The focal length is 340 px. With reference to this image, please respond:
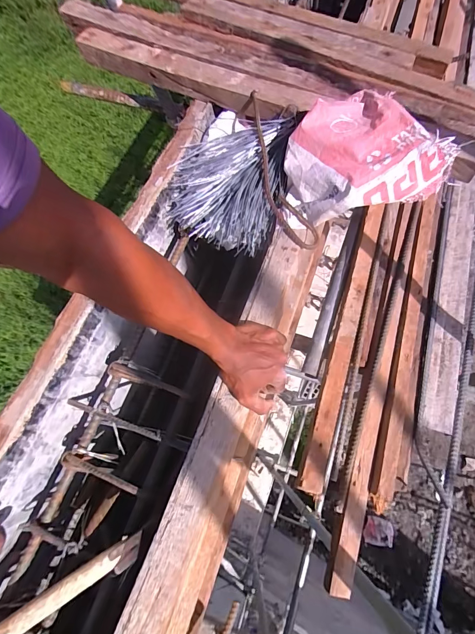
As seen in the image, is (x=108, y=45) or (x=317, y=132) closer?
(x=317, y=132)

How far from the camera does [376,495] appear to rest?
0.75 meters

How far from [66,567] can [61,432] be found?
19.6cm

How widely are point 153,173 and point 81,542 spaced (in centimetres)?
62.1

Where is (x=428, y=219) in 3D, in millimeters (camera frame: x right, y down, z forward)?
(600, -305, 962)

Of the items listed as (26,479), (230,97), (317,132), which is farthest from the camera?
(230,97)

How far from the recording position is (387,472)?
29.47 inches

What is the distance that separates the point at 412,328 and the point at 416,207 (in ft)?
1.23

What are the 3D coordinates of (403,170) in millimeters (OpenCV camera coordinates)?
(248, -216, 456)

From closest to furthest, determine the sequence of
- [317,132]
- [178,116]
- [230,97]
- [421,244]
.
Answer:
[317,132] → [230,97] → [421,244] → [178,116]

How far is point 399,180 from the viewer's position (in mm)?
462

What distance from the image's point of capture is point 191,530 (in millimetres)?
460

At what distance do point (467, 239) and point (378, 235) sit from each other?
282mm

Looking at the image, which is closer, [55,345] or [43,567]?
[55,345]

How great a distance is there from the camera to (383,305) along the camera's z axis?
86.7 centimetres

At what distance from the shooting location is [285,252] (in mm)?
566

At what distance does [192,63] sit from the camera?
2.247 ft

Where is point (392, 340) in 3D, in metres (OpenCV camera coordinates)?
(0.415, 0.060, 0.842)

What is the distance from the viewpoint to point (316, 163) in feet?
1.77

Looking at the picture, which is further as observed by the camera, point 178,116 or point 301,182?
point 178,116

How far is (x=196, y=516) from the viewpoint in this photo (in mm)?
466

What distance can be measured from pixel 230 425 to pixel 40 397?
0.961ft

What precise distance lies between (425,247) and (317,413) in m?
0.58
